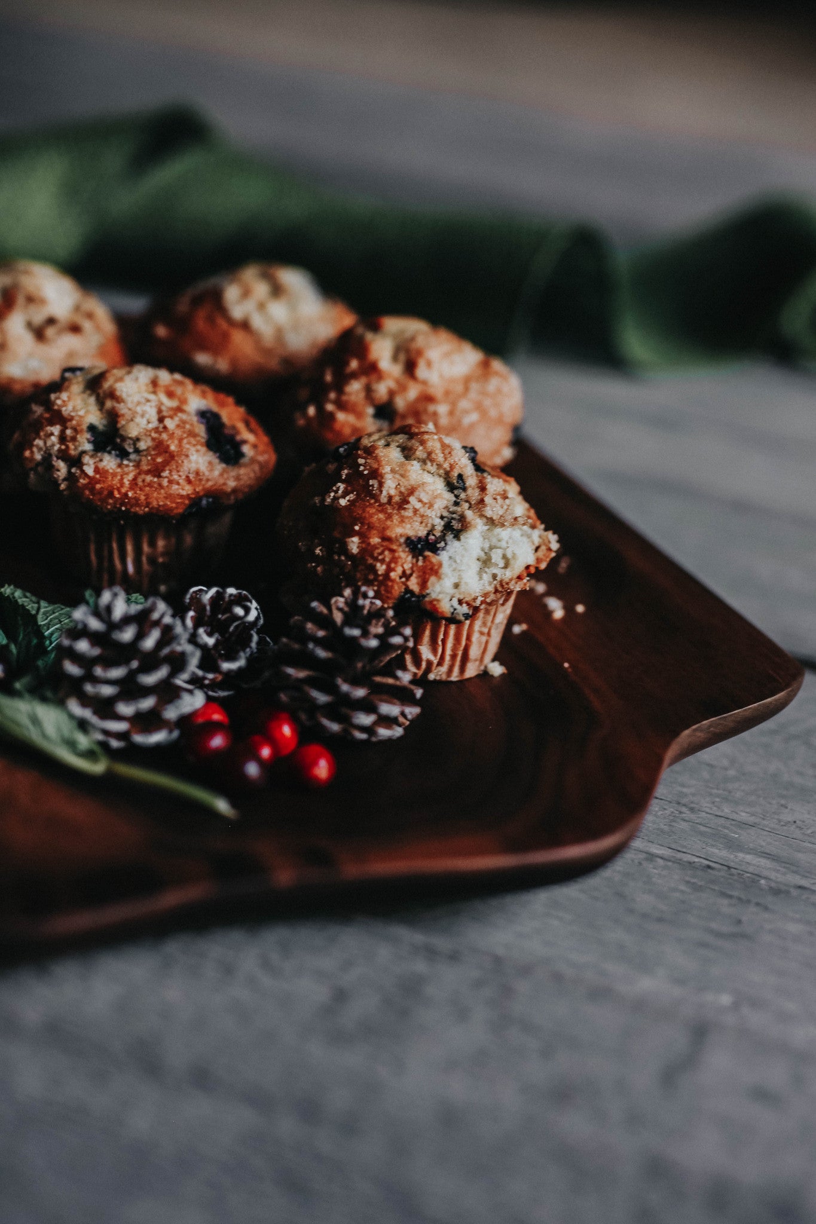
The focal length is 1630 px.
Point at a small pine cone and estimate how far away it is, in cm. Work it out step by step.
Position in the image: (127, 671)
Opposite edges: (100, 594), (155, 747)
Span in pixels = √((155 − 100)² + (747 − 594)²) = 163 px
Actual span ≈ 4.6 cm
Distance = focal length × actual span ÷ span in pixels = 1630 × 4.6 ÷ 163 = 46.0 cm
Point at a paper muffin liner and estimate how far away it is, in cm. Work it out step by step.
Position in the image: (138, 547)
Opposite edges: (57, 544), (223, 551)
Span in pixels = √((223 − 57)² + (551 − 544)²) = 166 px
Actual span ≈ 5.7 cm
Distance = focal length × actual span ÷ span in pixels = 1630 × 5.7 ÷ 166 = 56.0 cm
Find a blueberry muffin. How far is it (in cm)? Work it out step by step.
Position in the image: (417, 541)
Opposite edges: (300, 480), (515, 593)
Span in pixels = √((515 − 300)² + (593 − 480)²) = 243 px
Actual span ≈ 7.7 cm
Distance = focal length × actual span ÷ span in pixels = 1630 × 7.7 ÷ 243 = 51.7 cm
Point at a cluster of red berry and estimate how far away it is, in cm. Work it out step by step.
Position in the image: (253, 747)
Opposite edges: (183, 732), (336, 767)
Span in pixels = √((336 − 183)² + (767 − 732)²) = 157 px
Actual span ≈ 4.5 cm
Distance = focal length × actual span ÷ span in pixels = 1630 × 4.5 ÷ 157 = 46.7 cm
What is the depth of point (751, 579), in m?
0.664
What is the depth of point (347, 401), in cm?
58.8
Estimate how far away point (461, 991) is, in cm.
42.8
